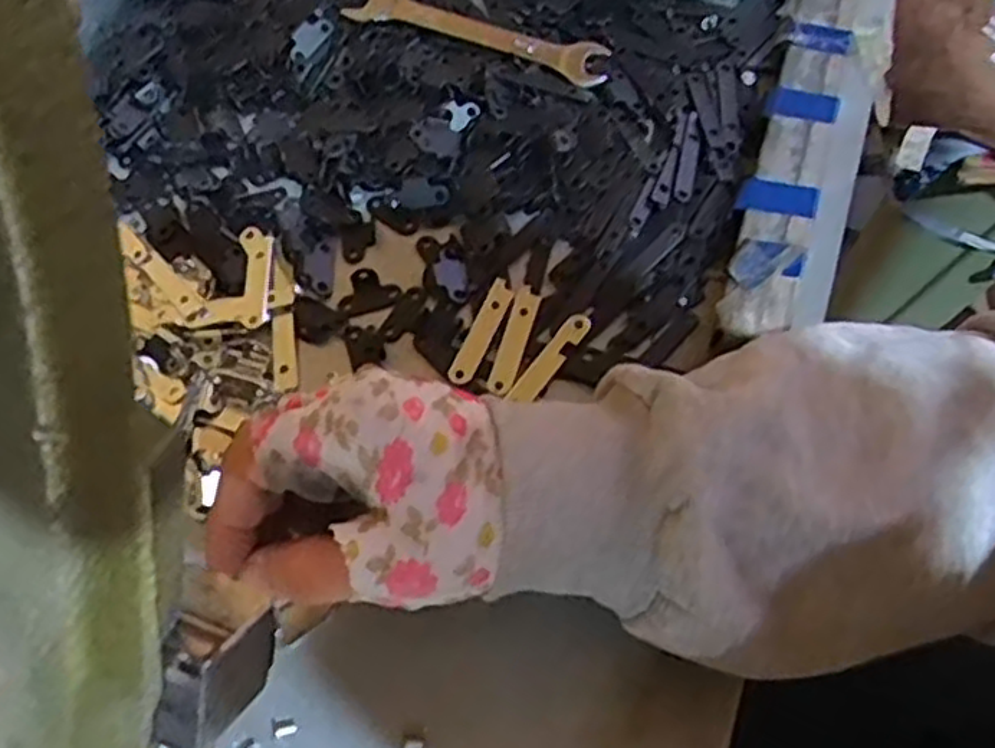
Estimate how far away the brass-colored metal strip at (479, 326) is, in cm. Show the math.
Edges: (506, 284), (455, 385)
Actual size ≈ 4.9 cm
Size in the image = √((506 − 455)² + (385 − 284)²) = 113 px
Focal length ≈ 870 px
Distance = focal length × actual size / size in the image = 870 × 4.9 / 113 = 37.7 cm
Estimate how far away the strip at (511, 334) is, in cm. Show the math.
Edges: (530, 290), (496, 395)
Actual size ≈ 4.8 cm
Size in the image = √((530 − 496)² + (395 − 290)²) = 110 px
Distance = focal length × actual size / size in the image = 870 × 4.8 / 110 = 38.0 cm
